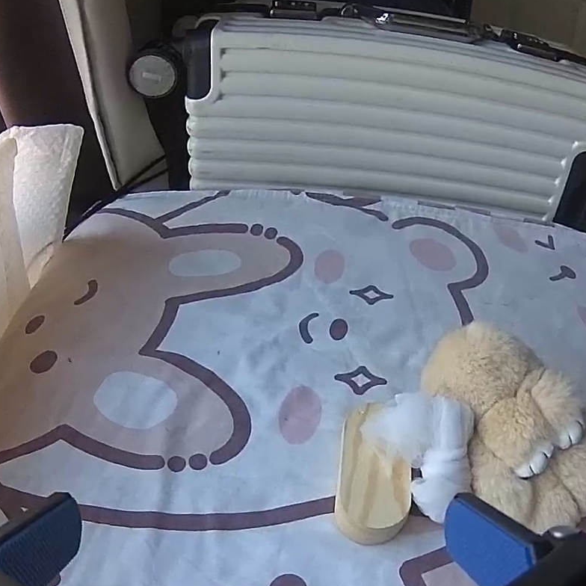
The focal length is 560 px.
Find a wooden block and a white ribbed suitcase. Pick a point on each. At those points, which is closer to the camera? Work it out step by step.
Wooden block: at (375, 482), depth ≈ 32.4 cm
White ribbed suitcase: at (300, 94), depth ≈ 50.3 cm
Comparison: 32.4 < 50.3
Closer to the camera: wooden block
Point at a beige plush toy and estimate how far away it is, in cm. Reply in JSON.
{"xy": [541, 465], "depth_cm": 29.5}
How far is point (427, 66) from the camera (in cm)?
46.6
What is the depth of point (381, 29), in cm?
48.4
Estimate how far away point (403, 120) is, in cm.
51.0
